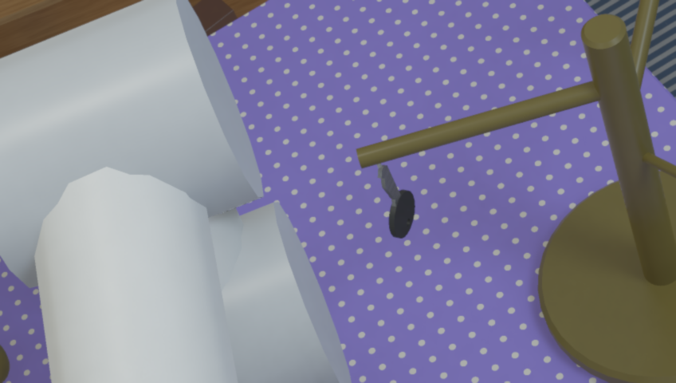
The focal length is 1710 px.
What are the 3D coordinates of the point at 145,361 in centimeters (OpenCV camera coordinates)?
(-7.6, 6.7, 67.8)

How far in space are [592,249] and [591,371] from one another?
0.252 feet

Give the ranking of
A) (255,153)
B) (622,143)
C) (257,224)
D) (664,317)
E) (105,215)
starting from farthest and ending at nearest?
(255,153) > (664,317) > (622,143) > (257,224) > (105,215)

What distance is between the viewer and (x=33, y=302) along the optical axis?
110.3 cm

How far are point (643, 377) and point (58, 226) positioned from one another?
14.57 inches

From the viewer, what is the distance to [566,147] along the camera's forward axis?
3.458 ft

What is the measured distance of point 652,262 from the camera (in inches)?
37.18

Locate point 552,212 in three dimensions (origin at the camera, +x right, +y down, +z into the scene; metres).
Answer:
(0.129, 0.013, 1.029)

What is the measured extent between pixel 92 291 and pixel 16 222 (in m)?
0.050

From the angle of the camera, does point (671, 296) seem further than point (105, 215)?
Yes

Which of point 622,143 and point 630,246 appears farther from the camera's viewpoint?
point 630,246

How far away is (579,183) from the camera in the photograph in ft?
3.399

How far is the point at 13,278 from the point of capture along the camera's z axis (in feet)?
3.671

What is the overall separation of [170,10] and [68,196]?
0.292 feet

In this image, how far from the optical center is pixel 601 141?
1.049m

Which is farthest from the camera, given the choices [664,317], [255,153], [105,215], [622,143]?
[255,153]

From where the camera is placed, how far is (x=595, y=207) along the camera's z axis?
3.298 feet

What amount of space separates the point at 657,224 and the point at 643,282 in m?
0.061

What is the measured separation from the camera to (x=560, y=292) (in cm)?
97.9

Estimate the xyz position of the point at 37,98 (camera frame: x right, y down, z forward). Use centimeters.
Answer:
(-12.5, -3.9, 71.3)

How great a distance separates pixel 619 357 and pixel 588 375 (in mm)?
24

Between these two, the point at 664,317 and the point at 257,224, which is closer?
the point at 257,224

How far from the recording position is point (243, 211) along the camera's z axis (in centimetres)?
109.7
